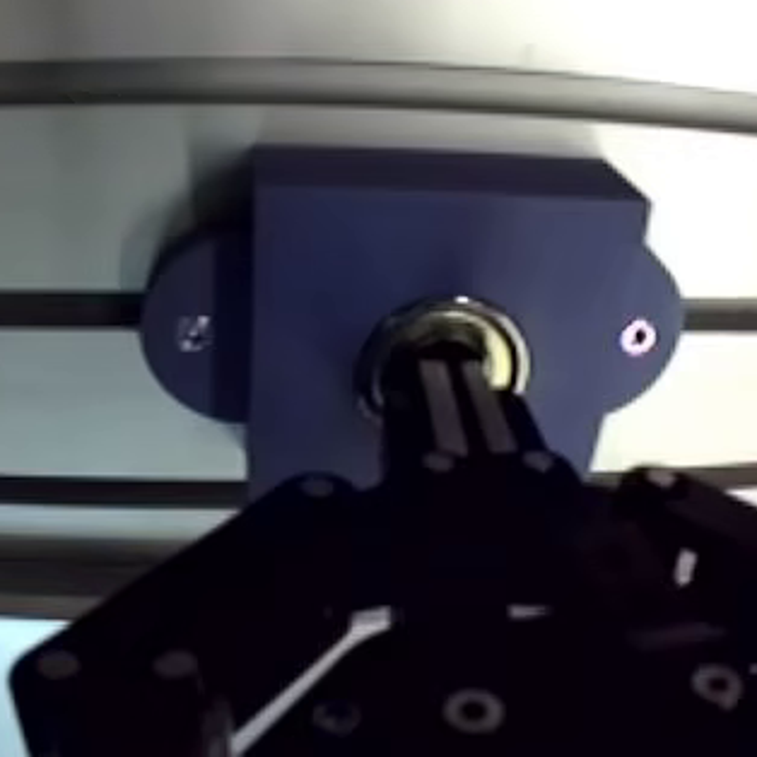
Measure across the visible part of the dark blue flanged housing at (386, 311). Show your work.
Physical size ≈ 11.5 cm
Edges: (140, 331), (676, 288)
Size in the image = sqrt((676 - 140)^2 + (331 - 288)^2) = 538 px
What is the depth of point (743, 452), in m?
0.224
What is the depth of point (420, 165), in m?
0.173
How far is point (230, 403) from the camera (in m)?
0.195
